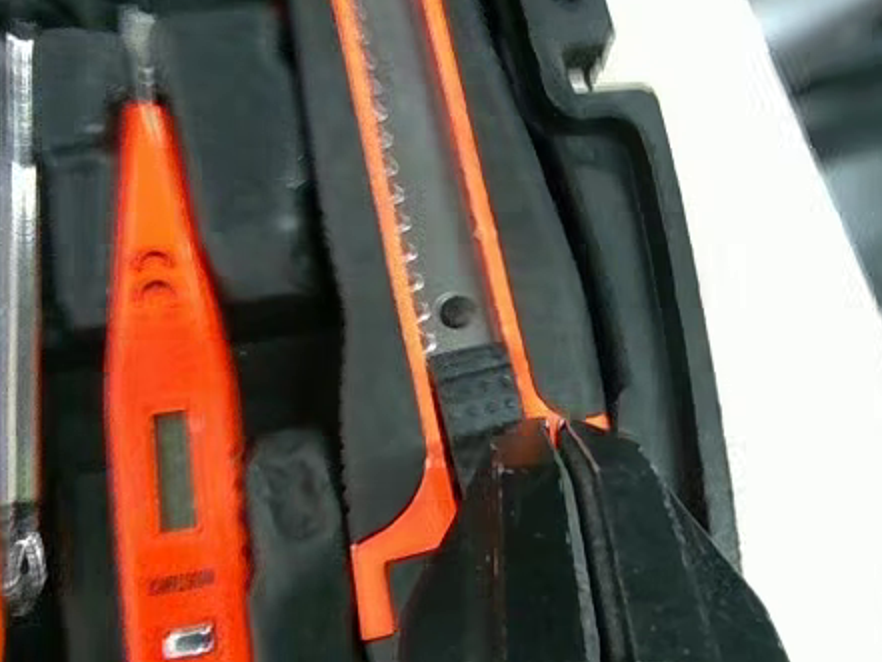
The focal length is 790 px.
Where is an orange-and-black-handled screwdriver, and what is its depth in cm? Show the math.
Pixel: (173, 405)
Endpoints: (107, 420), (239, 408)
Apparent size = √((239 - 107)² + (420 - 408)²) = 133 px
Real size ≈ 1.7 cm
Depth = focal length · real size / apparent size = 790 · 1.7 / 133 = 10.1 cm
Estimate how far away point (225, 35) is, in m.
0.118
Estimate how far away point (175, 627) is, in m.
0.099
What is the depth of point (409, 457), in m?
0.104
